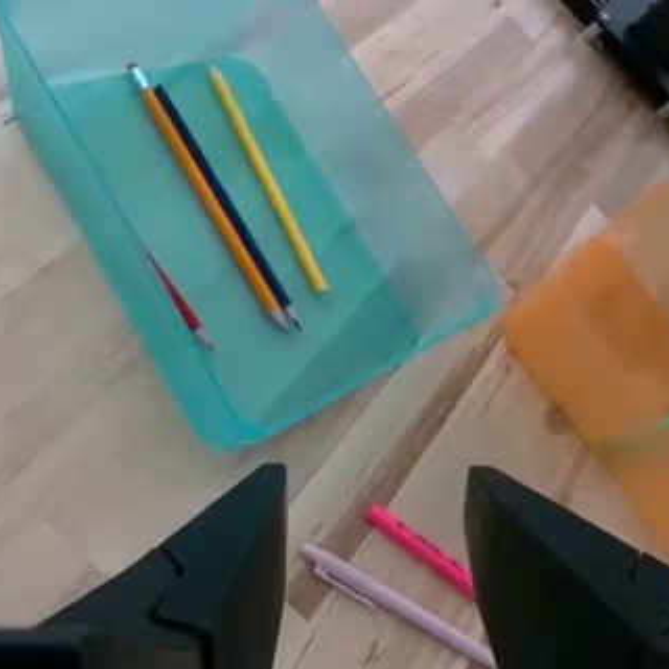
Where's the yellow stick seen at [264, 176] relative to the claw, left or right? Left
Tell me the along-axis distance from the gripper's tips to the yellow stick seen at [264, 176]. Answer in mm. ~350 mm
